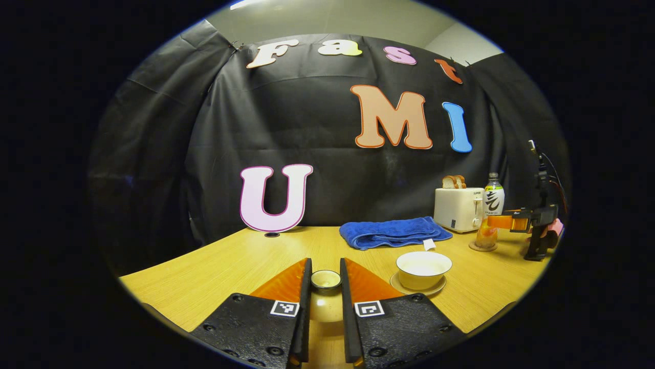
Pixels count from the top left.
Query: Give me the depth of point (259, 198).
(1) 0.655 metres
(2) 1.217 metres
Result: 1
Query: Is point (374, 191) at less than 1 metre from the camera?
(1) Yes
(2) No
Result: 1
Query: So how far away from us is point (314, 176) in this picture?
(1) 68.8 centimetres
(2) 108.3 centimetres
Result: 1
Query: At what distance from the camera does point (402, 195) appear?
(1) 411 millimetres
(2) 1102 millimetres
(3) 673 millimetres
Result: 3
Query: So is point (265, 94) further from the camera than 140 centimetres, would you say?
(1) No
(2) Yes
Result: 1
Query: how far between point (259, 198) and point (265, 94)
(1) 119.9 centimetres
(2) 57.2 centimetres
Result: 2
